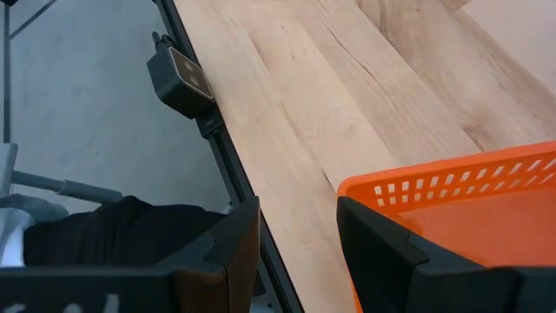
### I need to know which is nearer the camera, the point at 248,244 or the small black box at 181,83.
The point at 248,244

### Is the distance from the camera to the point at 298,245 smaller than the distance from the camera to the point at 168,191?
Yes

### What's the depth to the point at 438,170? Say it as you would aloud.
Thirteen centimetres

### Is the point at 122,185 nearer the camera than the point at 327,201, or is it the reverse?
The point at 327,201

